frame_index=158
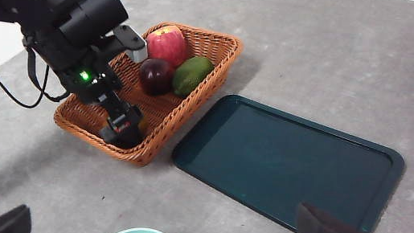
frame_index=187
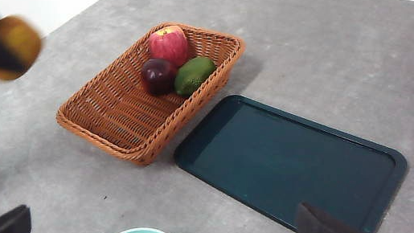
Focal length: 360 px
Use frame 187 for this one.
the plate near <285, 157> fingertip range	401 millimetres
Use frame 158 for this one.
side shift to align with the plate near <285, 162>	163 millimetres right
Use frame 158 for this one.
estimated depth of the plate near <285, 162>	485 millimetres
